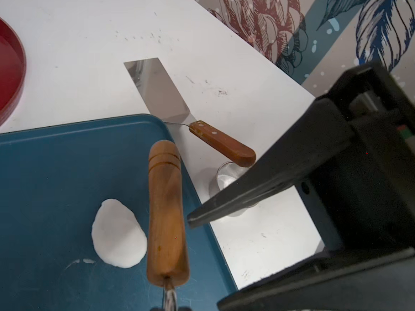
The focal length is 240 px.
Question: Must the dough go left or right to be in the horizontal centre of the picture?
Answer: right

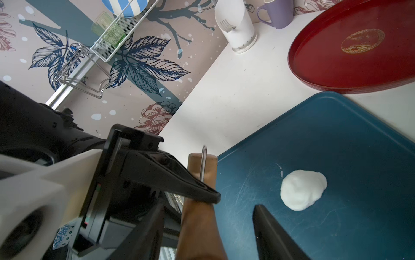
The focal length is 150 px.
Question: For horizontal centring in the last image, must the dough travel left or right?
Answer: left

